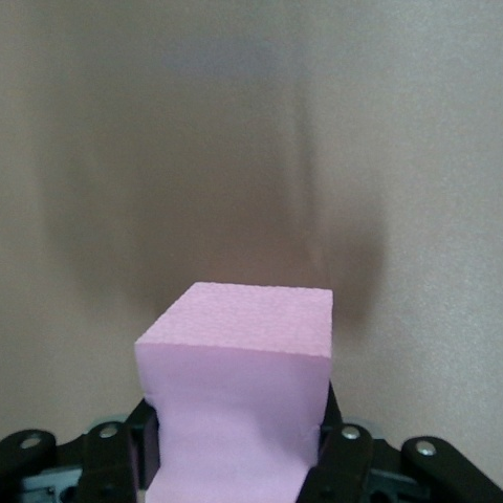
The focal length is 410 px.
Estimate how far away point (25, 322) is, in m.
0.196
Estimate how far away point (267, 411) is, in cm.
11.8
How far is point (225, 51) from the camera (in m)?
0.154
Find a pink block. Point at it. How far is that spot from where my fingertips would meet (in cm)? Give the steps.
Where the fingertips would meet: at (243, 409), depth ≈ 16.4 cm
Pink block: at (235, 362), depth ≈ 11.5 cm
Ahead = object depth - fingertip depth = 11.5 - 16.4 = -4.9 cm
Right of the fingertips ≈ 0.1 cm
Down from the fingertips ≈ -3.2 cm
Distance = √(ahead² + right² + down²) = √((-4.9)² + 0.1² + (-3.2)²) = 5.9 cm
